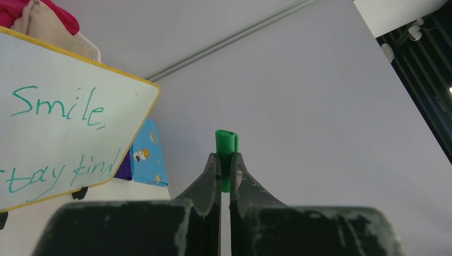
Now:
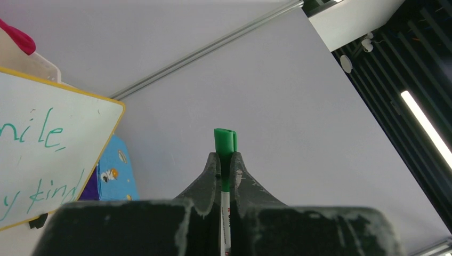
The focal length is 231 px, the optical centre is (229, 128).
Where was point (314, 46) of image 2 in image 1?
[357, 32]
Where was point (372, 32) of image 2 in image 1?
[422, 18]
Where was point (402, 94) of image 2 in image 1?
[450, 89]
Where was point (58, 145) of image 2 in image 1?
[99, 124]
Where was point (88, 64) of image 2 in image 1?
[125, 45]
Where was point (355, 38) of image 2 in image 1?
[402, 24]
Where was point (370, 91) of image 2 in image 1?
[412, 84]
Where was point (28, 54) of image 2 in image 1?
[72, 34]
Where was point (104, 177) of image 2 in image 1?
[137, 157]
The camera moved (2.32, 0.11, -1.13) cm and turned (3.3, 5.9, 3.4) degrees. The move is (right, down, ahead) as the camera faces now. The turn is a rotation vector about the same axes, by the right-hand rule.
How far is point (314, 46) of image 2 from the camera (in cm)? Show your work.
In image 1: (357, 32)
Lens distortion: small
Without the rotation = (357, 32) rotated by (-3.3, -5.9, -3.4) degrees = (320, 45)
Disparity in x = 320 - 314 = 6 px, too small to triangulate
Depth ≈ 93.4 cm
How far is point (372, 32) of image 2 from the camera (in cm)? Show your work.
In image 1: (422, 18)
Lens distortion: small
Without the rotation = (422, 18) rotated by (-3.3, -5.9, -3.4) degrees = (375, 32)
Disparity in x = 375 - 372 = 3 px, too small to triangulate
Depth ≈ 222.2 cm
